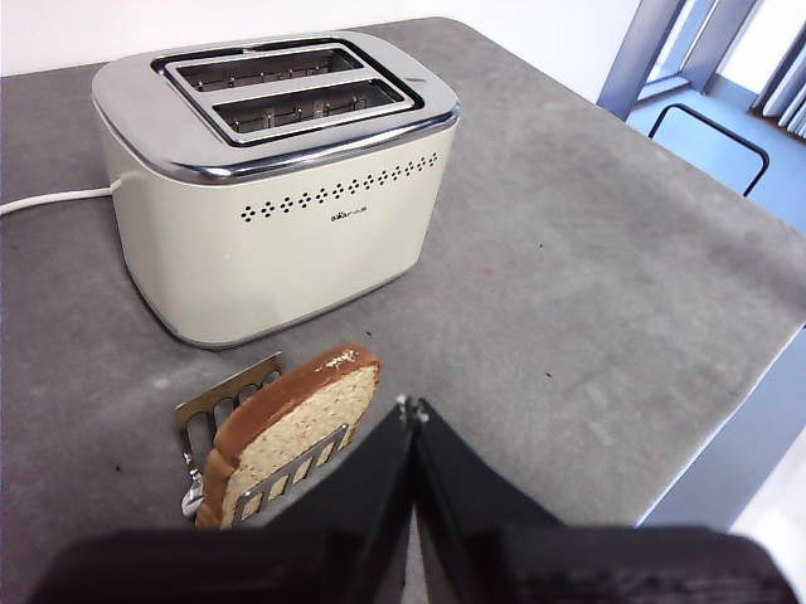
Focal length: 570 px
jaw alignment to the bread (cm; count right and down as positive):
[-5.9, 8.8]
planar fingertip move to the toaster (cm; positive means right and down):
[-8.9, -1.3]
jaw tips to the toaster forward along the gripper's axis (cm):
24.7
